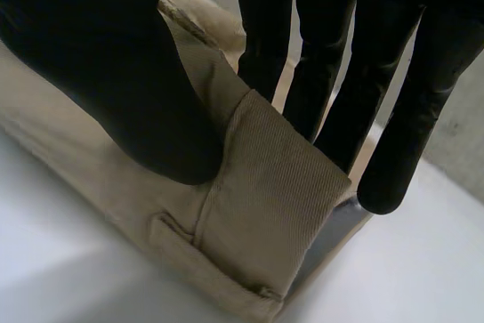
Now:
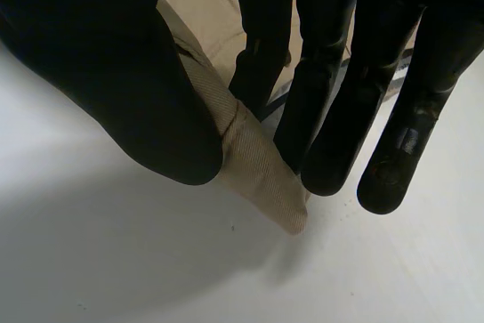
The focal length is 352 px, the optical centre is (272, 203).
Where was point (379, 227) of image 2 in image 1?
out of view
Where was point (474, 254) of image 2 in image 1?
out of view
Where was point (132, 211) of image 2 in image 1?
out of view
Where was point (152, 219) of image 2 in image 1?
out of view
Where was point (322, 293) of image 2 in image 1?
out of view
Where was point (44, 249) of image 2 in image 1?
out of view
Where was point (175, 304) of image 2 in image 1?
out of view
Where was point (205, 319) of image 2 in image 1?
out of view
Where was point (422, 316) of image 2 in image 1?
out of view
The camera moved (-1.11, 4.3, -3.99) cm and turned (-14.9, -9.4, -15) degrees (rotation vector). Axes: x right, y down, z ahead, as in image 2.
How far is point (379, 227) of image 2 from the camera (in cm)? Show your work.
In image 1: out of view, so can't triangulate
Depth ≈ 21.7 cm
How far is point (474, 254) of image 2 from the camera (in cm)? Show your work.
In image 1: out of view, so can't triangulate
Depth ≈ 26.6 cm
